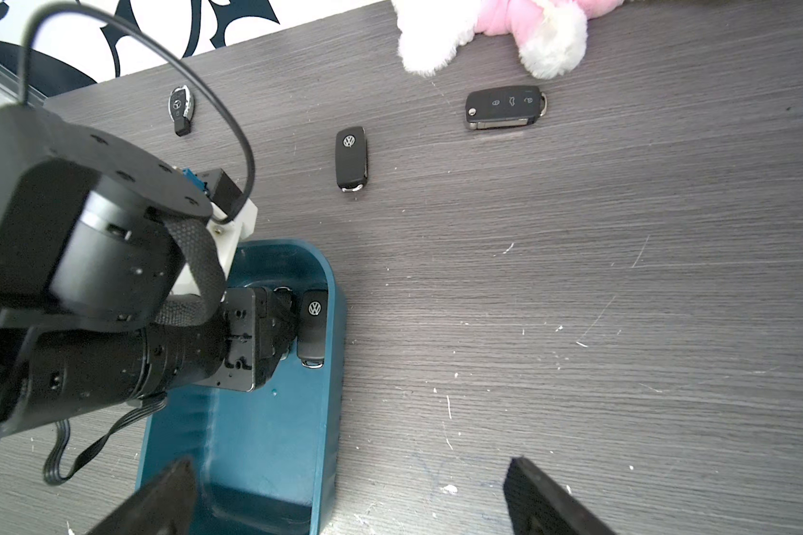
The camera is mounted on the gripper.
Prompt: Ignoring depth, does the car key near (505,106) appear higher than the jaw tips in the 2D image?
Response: yes

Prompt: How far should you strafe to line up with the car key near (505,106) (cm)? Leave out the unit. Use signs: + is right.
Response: 13.3

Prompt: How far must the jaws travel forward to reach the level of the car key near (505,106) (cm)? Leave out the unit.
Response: 27.7

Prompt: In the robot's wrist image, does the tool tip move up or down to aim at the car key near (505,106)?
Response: up

